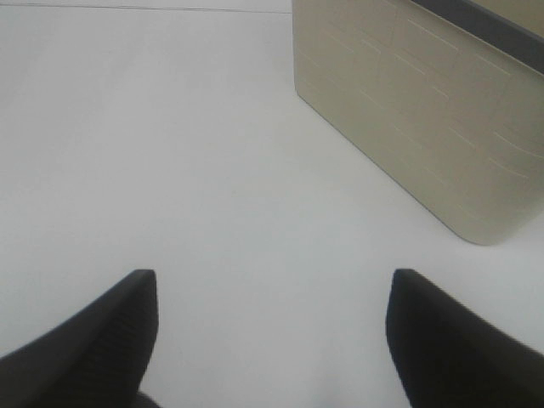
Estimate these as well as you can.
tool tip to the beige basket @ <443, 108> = 281mm
